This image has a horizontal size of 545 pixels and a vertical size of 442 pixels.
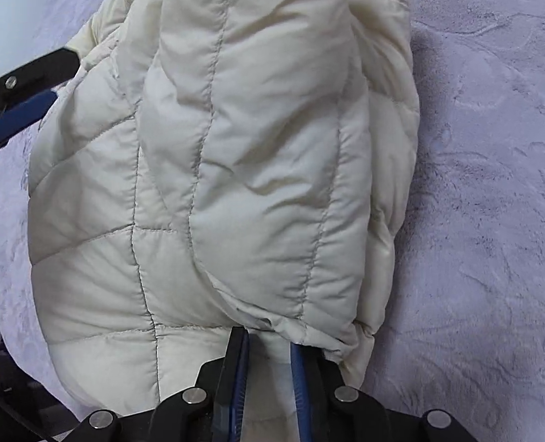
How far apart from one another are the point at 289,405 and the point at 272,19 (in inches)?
5.26

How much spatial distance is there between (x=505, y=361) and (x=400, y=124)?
0.384 feet

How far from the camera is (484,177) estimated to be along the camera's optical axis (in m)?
0.12

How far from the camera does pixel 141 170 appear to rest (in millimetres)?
129

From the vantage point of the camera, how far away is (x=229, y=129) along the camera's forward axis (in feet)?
0.28

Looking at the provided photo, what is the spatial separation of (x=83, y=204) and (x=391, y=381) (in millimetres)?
181

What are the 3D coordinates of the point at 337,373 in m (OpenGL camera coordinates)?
(0.020, -0.046, -0.084)

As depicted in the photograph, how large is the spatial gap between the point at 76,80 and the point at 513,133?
237mm

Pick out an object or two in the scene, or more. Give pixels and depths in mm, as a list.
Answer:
- cream jacket (225, 168): 93 mm
- purple blanket (525, 218): 108 mm

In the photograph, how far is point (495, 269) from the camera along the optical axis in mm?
113

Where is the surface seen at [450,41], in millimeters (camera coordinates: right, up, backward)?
(97, 103, -128)

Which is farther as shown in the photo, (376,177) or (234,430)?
(376,177)

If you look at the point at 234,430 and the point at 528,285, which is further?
the point at 528,285

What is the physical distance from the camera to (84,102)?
0.438 ft

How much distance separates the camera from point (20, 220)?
1.306 ft

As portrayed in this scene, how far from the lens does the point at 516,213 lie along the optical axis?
110 mm

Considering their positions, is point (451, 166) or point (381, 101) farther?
point (451, 166)

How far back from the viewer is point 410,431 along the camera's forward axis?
0.06m
